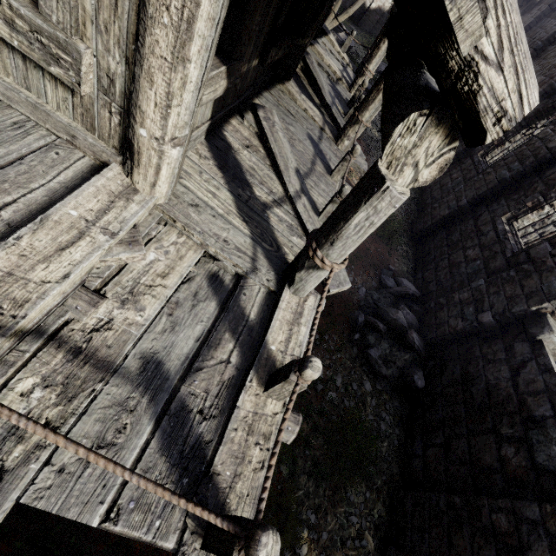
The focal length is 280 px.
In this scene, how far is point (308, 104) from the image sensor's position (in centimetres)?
628

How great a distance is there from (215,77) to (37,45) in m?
1.51

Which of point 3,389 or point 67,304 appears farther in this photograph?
point 67,304

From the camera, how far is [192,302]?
9.41 feet

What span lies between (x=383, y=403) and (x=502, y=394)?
224 cm

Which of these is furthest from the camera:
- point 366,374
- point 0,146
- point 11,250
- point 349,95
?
point 349,95

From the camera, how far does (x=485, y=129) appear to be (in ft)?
5.95

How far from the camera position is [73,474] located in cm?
184

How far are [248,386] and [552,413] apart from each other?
5380 millimetres

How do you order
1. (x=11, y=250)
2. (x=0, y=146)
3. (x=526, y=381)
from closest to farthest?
(x=11, y=250) < (x=0, y=146) < (x=526, y=381)

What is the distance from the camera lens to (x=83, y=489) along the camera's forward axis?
6.00ft

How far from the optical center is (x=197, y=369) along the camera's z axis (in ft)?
8.31

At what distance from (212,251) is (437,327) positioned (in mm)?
6630

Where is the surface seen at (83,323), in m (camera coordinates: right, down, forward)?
(-1.58, 0.37, 2.26)

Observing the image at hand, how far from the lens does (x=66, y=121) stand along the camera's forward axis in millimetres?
2518

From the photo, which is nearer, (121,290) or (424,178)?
(424,178)

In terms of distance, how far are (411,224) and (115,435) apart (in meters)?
12.5

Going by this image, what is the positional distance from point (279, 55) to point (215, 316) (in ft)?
15.4

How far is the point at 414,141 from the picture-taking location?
6.90 ft

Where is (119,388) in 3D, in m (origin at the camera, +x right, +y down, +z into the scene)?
(-1.25, 0.88, 2.20)

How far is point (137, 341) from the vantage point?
2.43 m

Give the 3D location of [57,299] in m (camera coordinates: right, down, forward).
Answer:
(-1.68, 0.16, 2.12)

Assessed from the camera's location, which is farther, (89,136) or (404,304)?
(404,304)
